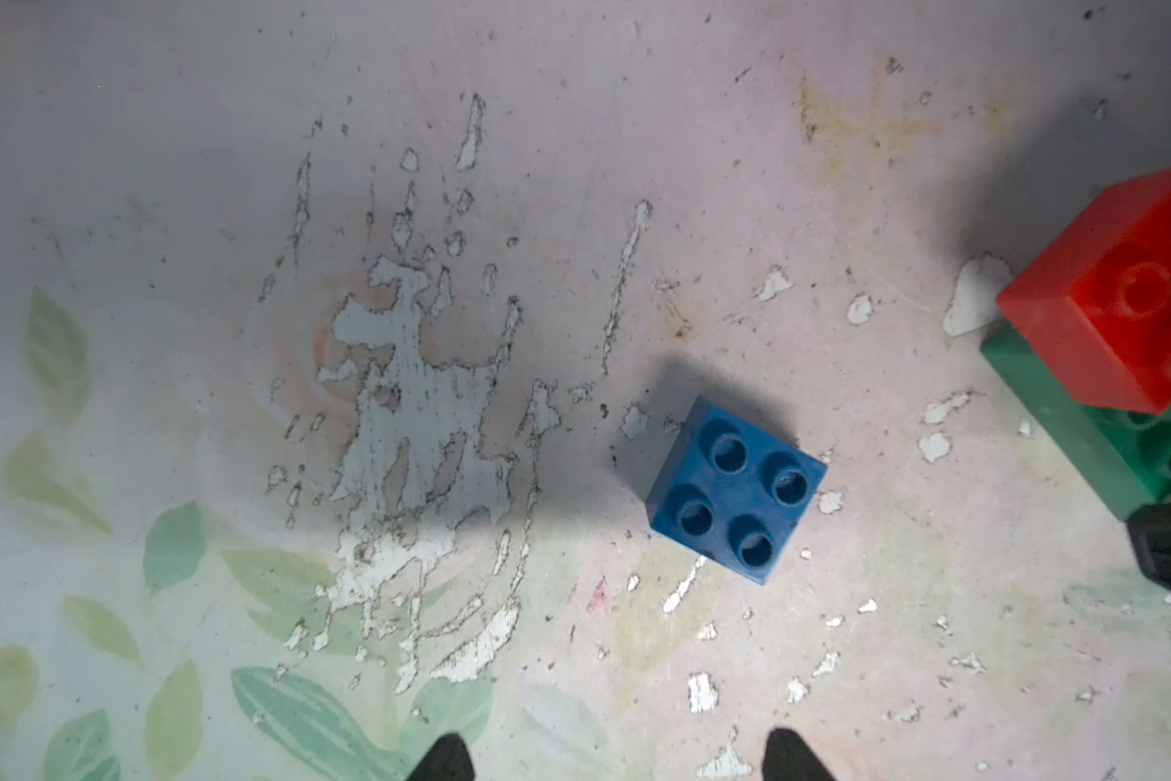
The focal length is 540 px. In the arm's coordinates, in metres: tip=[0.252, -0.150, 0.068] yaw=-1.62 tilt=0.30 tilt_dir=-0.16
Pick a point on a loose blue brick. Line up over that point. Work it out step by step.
Loose blue brick: at (734, 487)
Where the gripper would land: (610, 587)
Error right in the image ≈ 0.028 m
Error up in the image ≈ 0.031 m
Image right, in the arm's axes = (cos(yaw), sin(yaw)) = (cos(-1.62), sin(-1.62)) = (-0.049, -0.999)
Image up, in the arm's axes = (-sin(yaw), cos(yaw)) = (0.999, -0.049)
Move = error right × image right + error up × image up = 0.028 × (-0.049, -0.999) + 0.031 × (0.999, -0.049) = (0.030, -0.029) m
New position = tip + move = (0.252, -0.150) + (0.030, -0.029) = (0.282, -0.179) m
Length of the move = √(0.030² + (-0.029)²) = 0.042 m
Lined up already (within 0.02 m)? 0.042 ≥ 0.02, so no
